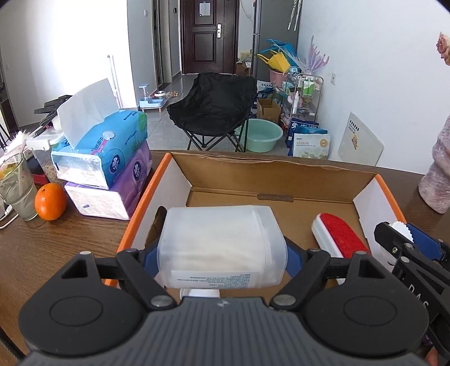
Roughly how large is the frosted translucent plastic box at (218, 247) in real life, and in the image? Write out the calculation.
Real size ≈ 7.7 cm
Edges: (157, 248), (286, 246)
Size in the image = √((286 - 157)² + (248 - 246)²) = 129 px
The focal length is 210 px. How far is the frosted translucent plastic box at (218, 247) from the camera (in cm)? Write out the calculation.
Distance = focal length · real size / size in the image = 210 · 7.7 / 129 = 12.5 cm
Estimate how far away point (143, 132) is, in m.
0.309
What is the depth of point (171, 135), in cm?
199.6
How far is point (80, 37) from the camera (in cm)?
158.3
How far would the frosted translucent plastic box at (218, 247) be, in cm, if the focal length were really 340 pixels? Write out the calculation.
Distance = focal length · real size / size in the image = 340 · 7.7 / 129 = 20.3 cm
